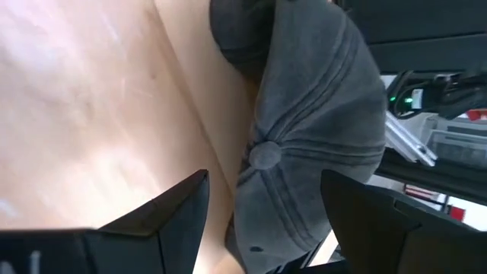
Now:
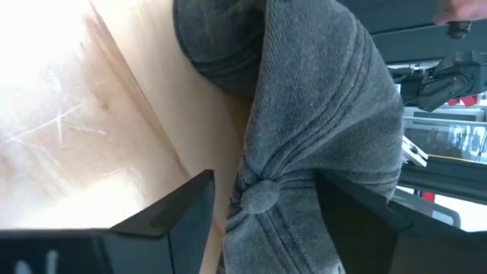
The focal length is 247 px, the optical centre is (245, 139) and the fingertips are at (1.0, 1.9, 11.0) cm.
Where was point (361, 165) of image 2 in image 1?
[350, 140]
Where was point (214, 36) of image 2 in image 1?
[239, 29]
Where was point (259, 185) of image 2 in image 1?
[264, 145]
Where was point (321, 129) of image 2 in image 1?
[315, 102]
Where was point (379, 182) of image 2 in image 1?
[364, 155]
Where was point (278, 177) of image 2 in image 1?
[281, 142]
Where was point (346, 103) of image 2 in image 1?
[335, 82]
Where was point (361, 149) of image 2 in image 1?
[351, 126]
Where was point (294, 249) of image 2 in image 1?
[292, 207]
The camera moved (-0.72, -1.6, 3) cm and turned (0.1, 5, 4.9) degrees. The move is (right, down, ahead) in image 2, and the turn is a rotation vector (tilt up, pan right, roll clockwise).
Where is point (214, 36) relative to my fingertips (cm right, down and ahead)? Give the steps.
Match in image 1: (239, 29)
Lens distortion: small
With the camera's turn undone = (239, 29) rotated by (-0.1, -5, -4.9) degrees = (208, 31)
Disparity in x = 208 - 214 = -6 px, too small to triangulate
Estimated depth ~ 12.1 cm
Right of the camera = (x - centre x) * depth / focal length = (214 - 245) * 12.1 / 247 = -1.5 cm
Down from the camera = (y - centre y) * depth / focal length = (36 - 139) * 12.1 / 247 = -5.0 cm
Offset = (right, down, depth) - fingertips = (-1.5, -5.0, 12.1) - (1.0, 1.9, 11.0) = (-2.5, -6.9, 1.1) cm
Between the fingers? no
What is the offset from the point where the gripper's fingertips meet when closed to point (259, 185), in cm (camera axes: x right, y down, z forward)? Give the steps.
Match in image 1: (264, 145)
Lens distortion: small
With the camera's turn undone = (264, 145) rotated by (-0.1, -5, -4.9) degrees = (243, 145)
Disparity in y = 145 - 185 = -40 px
Pixels from centre = 145 - 139 = 6 px
Depth = (focal length * move down - pixels from centre * move ahead) / disparity = (247 * (-1.6) - 6 * 3) / (-40) = (-395.2 - 18) / (-40) = -413.2 / (-40) = 10.3 cm
Right of the camera = (x - centre x) * depth / focal length = (259 - 245) * 10.3 / 247 = 0.6 cm
Down from the camera = (y - centre y) * depth / focal length = (185 - 139) * 10.3 / 247 = 1.9 cm
Offset = (right, down, depth) - fingertips = (0.6, 1.9, 10.3) - (1.0, 1.9, 11.0) = (-0.4, 0.0, -0.7) cm
Between the fingers? yes
